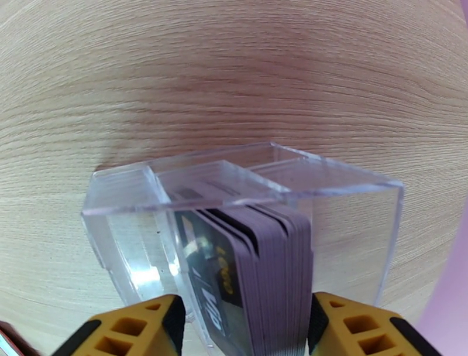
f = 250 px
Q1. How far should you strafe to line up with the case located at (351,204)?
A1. Right: 2.4 in

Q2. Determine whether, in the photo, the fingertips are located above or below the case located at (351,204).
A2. Below

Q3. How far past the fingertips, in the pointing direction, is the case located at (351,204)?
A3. 2.2 in

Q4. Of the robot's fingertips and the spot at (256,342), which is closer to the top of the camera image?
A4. The robot's fingertips

